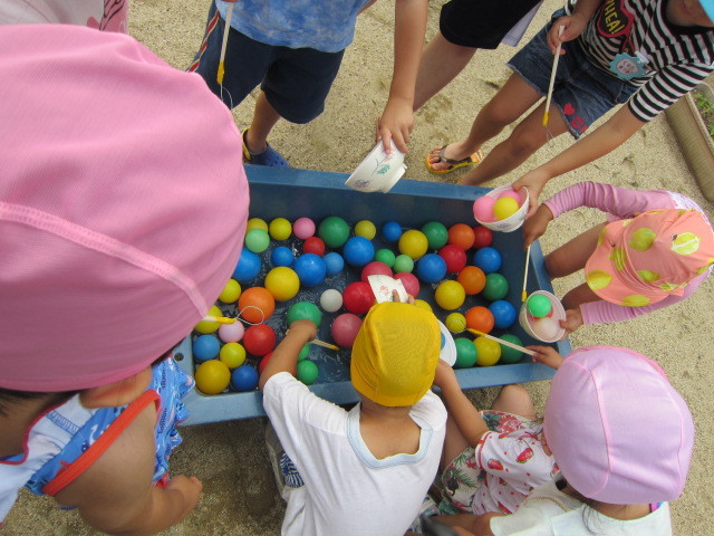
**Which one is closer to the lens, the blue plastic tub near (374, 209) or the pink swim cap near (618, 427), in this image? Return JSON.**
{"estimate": "pink swim cap"}

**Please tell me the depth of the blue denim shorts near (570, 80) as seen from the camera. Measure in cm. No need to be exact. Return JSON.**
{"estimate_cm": 134}

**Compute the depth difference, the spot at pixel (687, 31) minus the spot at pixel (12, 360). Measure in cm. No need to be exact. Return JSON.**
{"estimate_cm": 55}

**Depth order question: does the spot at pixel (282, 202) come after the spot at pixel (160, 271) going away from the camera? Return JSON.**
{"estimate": true}

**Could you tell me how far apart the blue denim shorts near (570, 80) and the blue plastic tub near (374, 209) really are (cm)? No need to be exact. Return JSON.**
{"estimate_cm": 46}

